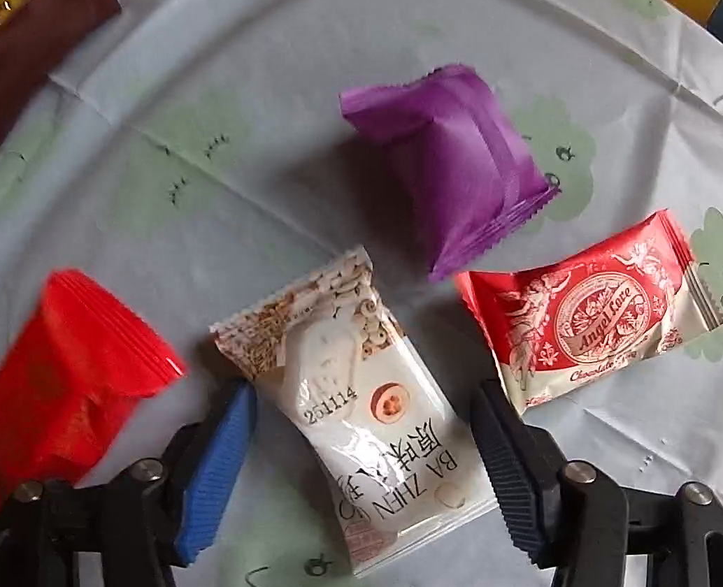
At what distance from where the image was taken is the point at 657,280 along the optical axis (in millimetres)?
115

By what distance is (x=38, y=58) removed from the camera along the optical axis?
144 mm

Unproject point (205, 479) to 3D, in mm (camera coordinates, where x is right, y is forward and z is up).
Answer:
(-32, 80, -39)

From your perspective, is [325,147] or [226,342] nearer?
[226,342]

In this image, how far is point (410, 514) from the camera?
10.4cm

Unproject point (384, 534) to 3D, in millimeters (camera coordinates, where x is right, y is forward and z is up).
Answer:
(6, 102, -64)

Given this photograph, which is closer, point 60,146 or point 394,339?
point 394,339

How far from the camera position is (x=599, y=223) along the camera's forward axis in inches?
5.36

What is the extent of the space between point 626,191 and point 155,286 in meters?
0.17

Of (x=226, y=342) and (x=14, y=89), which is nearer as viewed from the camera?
(x=226, y=342)

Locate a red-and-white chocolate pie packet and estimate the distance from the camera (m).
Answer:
(588, 323), 0.113 m

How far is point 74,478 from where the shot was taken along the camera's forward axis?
4.21 inches

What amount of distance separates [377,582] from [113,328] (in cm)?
10.8

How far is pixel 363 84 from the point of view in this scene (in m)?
0.15

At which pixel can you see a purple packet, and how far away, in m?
(449, 162), 0.111 m

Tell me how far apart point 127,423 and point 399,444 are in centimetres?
8.5

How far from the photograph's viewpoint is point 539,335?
0.11 meters

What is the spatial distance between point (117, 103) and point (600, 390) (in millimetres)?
225

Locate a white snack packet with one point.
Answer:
(365, 414)

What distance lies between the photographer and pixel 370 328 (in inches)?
4.47
